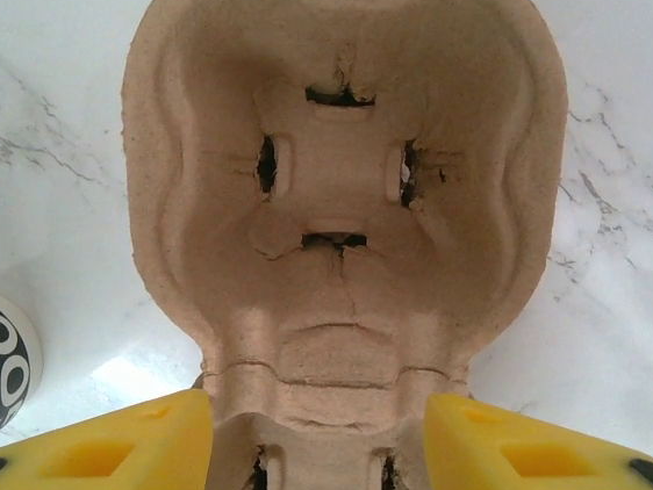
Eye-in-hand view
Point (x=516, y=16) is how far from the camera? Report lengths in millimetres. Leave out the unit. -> 109
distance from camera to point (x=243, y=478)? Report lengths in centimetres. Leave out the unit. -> 15.6
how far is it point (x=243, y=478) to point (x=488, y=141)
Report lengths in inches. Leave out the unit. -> 5.3
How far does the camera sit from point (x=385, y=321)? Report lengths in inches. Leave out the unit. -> 4.8
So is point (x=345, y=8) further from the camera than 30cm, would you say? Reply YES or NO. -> NO
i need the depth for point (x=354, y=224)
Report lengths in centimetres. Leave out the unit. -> 15.4
